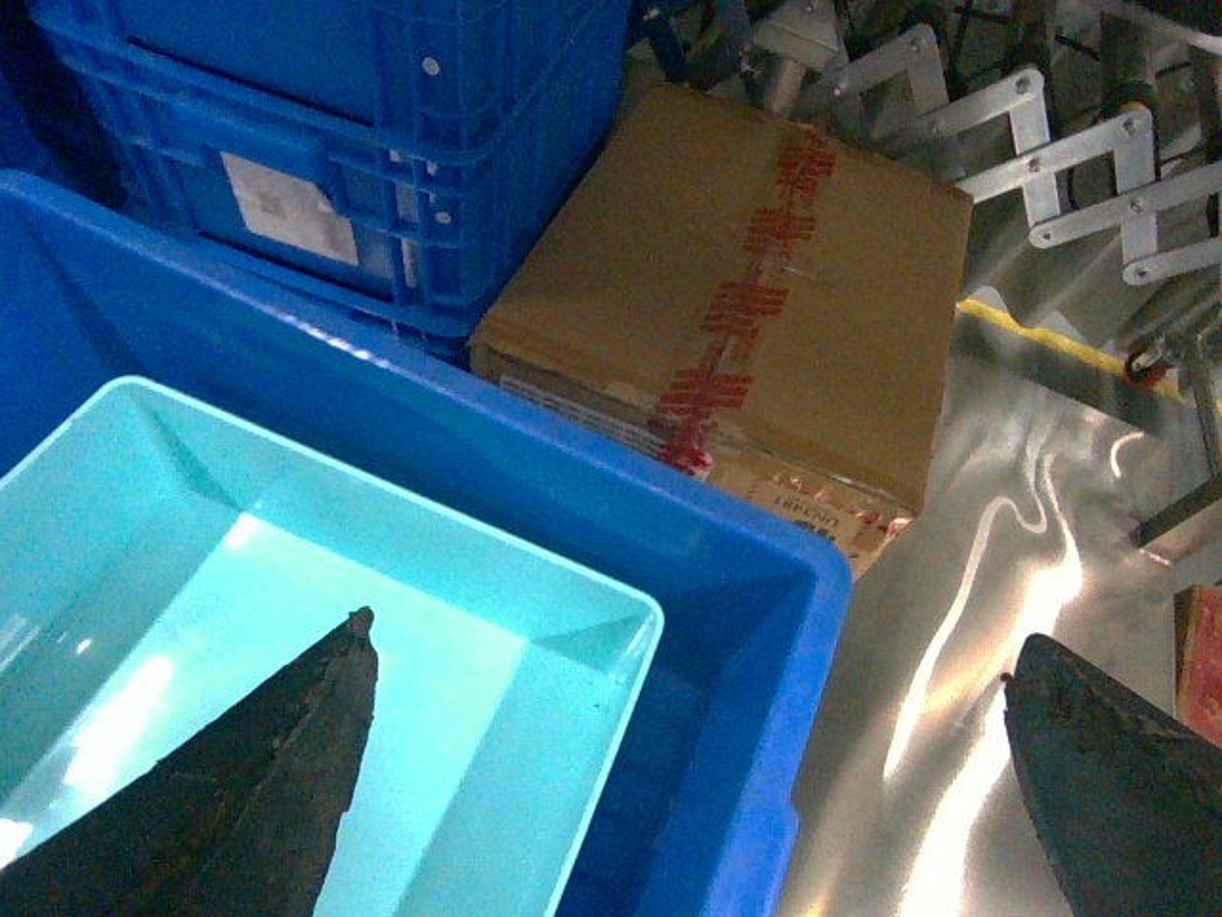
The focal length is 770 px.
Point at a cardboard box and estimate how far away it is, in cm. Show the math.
Position in the image: (732, 304)
Endpoints: (568, 204), (940, 398)
Apparent span = √((940 - 568)² + (398 - 204)²) = 420 px
Actual span ≈ 36.5 cm
Depth = focal length × actual span / apparent span = 770 × 36.5 / 420 = 66.9 cm
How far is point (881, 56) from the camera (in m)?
0.778
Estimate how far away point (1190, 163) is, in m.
0.756
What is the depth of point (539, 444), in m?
0.347
